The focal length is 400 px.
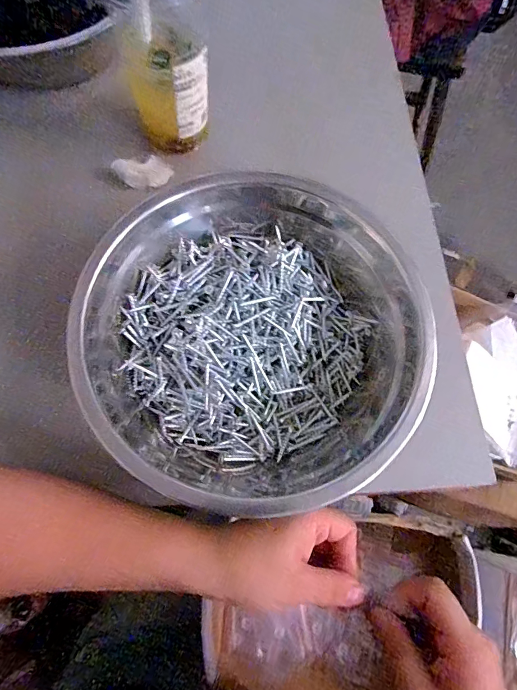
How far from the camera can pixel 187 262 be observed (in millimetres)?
327

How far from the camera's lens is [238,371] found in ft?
0.997

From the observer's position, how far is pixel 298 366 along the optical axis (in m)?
0.322

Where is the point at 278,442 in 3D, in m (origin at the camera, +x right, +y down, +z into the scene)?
(0.015, 0.075, 0.307)

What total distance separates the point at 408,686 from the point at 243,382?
0.225 meters

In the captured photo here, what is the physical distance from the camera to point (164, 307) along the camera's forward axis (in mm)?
311

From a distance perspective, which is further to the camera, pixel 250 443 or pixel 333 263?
pixel 333 263

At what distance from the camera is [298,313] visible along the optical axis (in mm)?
322

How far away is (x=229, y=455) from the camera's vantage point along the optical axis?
29.5 cm

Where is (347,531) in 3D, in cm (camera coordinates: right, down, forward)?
(6.3, 13.3, 28.5)

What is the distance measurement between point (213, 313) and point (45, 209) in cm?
32.7

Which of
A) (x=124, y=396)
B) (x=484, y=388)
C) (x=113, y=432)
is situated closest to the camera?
(x=113, y=432)

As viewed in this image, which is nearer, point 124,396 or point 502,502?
point 124,396

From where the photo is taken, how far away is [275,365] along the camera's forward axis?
0.316 m

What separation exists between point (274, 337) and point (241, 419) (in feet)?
0.226

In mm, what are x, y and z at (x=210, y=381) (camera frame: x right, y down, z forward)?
(-34, 26, 285)

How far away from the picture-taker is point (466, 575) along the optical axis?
365 millimetres

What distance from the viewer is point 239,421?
304 millimetres

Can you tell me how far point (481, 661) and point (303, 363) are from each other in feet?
0.708

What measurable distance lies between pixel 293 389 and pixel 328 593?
139 millimetres

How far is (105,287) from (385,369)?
232 millimetres

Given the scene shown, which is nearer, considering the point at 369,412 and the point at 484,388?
the point at 369,412

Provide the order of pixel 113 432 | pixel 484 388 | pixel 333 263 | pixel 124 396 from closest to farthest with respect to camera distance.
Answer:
pixel 113 432, pixel 124 396, pixel 333 263, pixel 484 388
